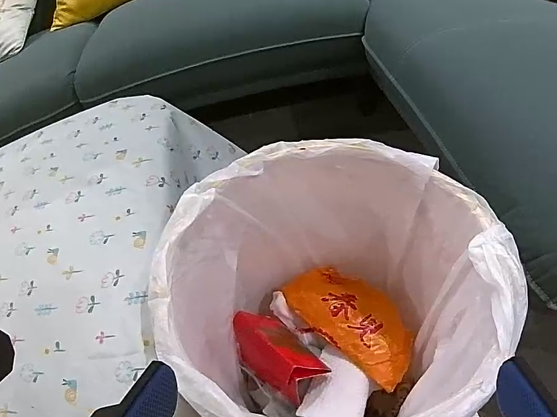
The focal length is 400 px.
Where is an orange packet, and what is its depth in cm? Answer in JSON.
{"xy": [340, 308], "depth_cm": 38.8}
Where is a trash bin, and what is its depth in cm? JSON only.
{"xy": [369, 210], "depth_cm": 37.6}
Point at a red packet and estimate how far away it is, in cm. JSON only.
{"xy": [272, 351], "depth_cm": 33.8}
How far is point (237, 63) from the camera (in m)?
0.795
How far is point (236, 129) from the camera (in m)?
1.096
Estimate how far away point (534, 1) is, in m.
0.742
